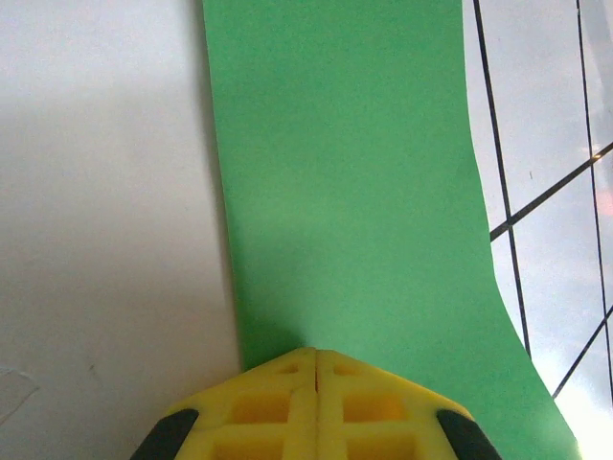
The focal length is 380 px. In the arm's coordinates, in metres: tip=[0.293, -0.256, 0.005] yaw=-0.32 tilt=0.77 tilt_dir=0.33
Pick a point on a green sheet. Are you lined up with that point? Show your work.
Green sheet: at (356, 210)
Spot straight below the gripper: (307, 368)
Error right in the image ≈ 0.017 m
Error up in the image ≈ 0.039 m
Image right, in the arm's axes = (cos(yaw), sin(yaw)) = (cos(-0.32), sin(-0.32)) = (0.949, -0.315)
Image up, in the arm's axes = (-sin(yaw), cos(yaw)) = (0.315, 0.949)
Move = error right * image right + error up * image up = 0.017 * (0.949, -0.315) + 0.039 * (0.315, 0.949) = (0.028, 0.032) m
Goal = tip + move = (0.293, -0.256) + (0.028, 0.032) = (0.321, -0.224) m
Length of the move = sqrt(0.028^2 + 0.032^2) = 0.043 m
Lined up (within 0.02 m)? 0.043 >= 0.02, so no
